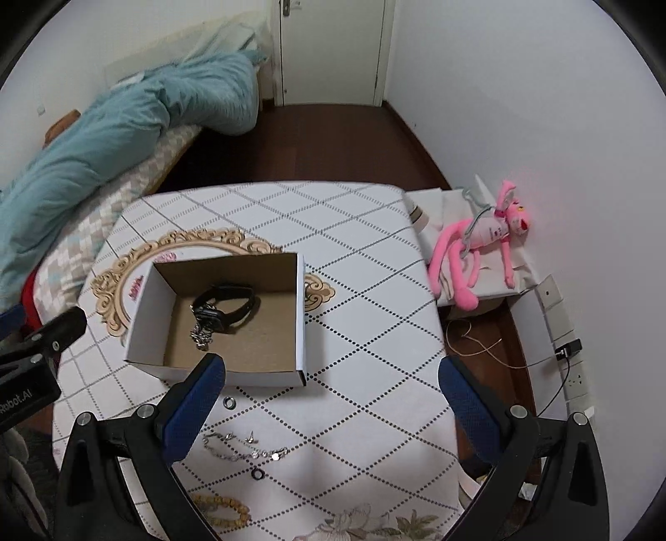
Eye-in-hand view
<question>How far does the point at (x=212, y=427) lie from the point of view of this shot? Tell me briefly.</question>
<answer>It's about 218 millimetres away.</answer>
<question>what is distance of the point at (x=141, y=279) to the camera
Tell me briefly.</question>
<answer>I'd say 312 millimetres.</answer>
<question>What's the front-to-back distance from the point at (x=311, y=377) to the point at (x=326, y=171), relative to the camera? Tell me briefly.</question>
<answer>Close to 969 millimetres.</answer>
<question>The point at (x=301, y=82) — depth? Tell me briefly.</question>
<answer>It's roughly 1657 millimetres from the lens.</answer>
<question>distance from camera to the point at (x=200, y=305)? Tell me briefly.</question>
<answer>It's about 265 millimetres away.</answer>
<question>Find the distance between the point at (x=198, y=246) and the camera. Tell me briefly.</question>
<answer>348 millimetres.</answer>
